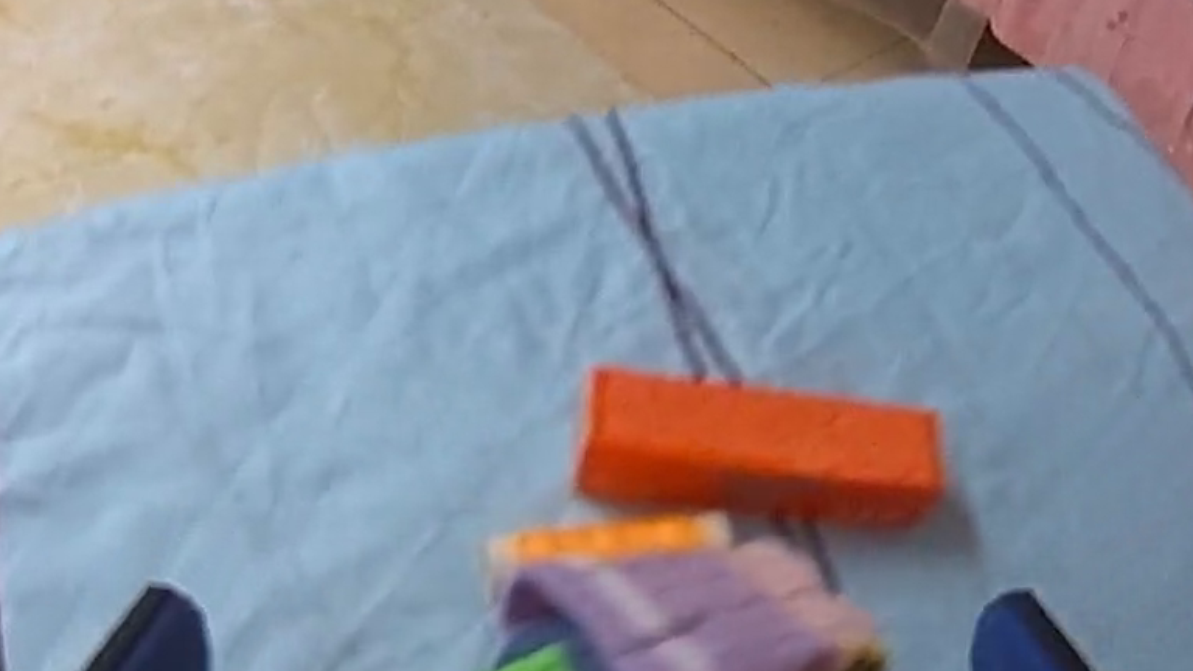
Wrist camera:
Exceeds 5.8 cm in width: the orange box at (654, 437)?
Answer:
Nope
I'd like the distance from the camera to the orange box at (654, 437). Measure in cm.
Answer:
~22.1 cm
